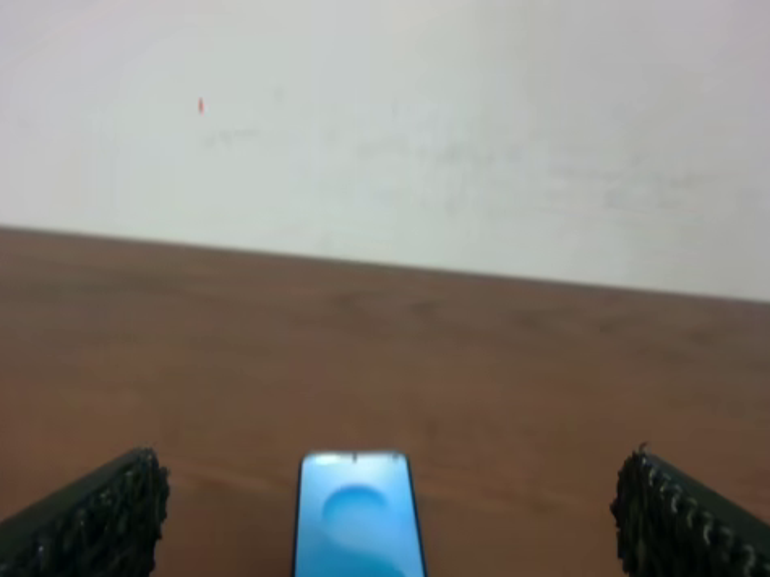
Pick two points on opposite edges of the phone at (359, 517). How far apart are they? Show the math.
True size ≈ 7.4 cm
Opposite edges: (297, 517), (415, 517)
Apparent size = 415 - 297 = 118 px
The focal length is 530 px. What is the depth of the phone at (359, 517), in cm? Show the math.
Depth = focal length * true size / apparent size = 530 * 7.4 / 118 = 33.2 cm
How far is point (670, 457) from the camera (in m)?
0.413
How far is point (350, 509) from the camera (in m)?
0.332
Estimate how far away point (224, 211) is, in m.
0.636
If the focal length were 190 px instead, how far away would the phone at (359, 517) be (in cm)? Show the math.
Depth = focal length * true size / apparent size = 190 * 7.4 / 118 = 11.9 cm
